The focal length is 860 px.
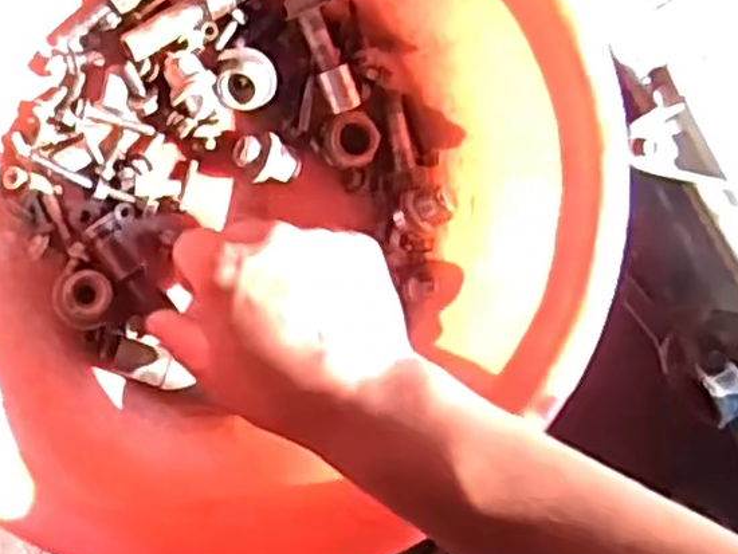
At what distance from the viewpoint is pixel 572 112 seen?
1.464 feet

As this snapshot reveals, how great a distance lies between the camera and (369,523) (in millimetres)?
409

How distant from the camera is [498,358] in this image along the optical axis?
462mm

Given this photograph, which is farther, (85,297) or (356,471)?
(85,297)

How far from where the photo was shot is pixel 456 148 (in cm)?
51.9

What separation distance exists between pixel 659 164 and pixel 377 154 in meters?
0.156

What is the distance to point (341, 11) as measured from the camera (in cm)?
49.7

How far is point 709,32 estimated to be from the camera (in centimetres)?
51.9

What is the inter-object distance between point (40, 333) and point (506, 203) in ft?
0.891

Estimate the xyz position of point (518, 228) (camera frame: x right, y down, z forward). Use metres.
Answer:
(0.081, -0.027, 0.485)

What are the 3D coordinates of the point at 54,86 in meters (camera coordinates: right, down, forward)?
(-0.176, -0.106, 0.454)

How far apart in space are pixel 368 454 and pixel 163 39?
253 mm

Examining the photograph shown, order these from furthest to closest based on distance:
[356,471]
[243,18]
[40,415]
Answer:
[243,18] → [40,415] → [356,471]

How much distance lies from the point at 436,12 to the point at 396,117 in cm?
6.5

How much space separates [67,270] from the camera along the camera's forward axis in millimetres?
455

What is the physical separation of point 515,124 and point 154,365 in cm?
24.0

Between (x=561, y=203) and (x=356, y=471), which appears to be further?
(x=561, y=203)

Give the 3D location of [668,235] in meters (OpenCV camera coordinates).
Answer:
(0.175, -0.026, 0.536)

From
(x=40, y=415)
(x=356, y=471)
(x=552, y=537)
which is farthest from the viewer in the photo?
(x=40, y=415)

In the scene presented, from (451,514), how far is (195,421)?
18.4cm

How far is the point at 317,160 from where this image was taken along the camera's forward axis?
19.79 inches

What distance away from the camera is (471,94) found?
501 mm

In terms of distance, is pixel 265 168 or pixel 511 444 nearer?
pixel 511 444
